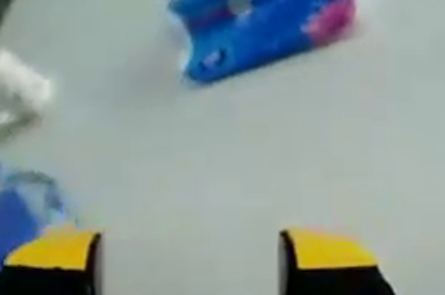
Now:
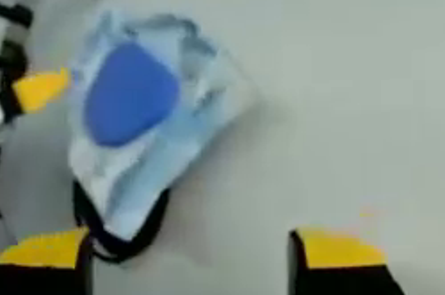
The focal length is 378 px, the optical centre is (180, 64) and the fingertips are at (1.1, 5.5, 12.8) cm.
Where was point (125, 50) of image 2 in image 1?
[8, 195]
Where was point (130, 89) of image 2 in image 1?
[9, 228]
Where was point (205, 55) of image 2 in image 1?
[57, 211]
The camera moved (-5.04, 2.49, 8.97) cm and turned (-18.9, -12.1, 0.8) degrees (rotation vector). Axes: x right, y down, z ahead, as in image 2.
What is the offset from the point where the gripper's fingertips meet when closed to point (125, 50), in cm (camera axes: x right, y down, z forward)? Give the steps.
Same point in image 1: (8, 195)
Lens distortion: too large to triangulate
Depth ≈ 29.5 cm
Right of the camera = (x - centre x) · depth / focal length = (125 - 180) · 29.5 / 378 = -4.3 cm
Down from the camera = (y - centre y) · depth / focal length = (50 - 64) · 29.5 / 378 = -1.1 cm
From the fingertips = (right, down, depth) - fingertips = (-4.3, -1.1, 29.5) - (1.1, 5.5, 12.8) = (-5.4, -6.6, 16.7) cm
Is that point where the fingertips would close? no
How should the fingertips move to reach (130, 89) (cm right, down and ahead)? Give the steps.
Same point in image 1: (9, 228)
Lens distortion: too large to triangulate
Depth ≈ 25.9 cm
Right of the camera = (x - centre x) · depth / focal length = (130 - 180) · 25.9 / 378 = -3.4 cm
Down from the camera = (y - centre y) · depth / focal length = (89 - 64) · 25.9 / 378 = 1.7 cm
From the fingertips = (right, down, depth) - fingertips = (-3.4, 1.7, 25.9) - (1.1, 5.5, 12.8) = (-4.5, -3.8, 13.1) cm
Is that point where the fingertips would close? no
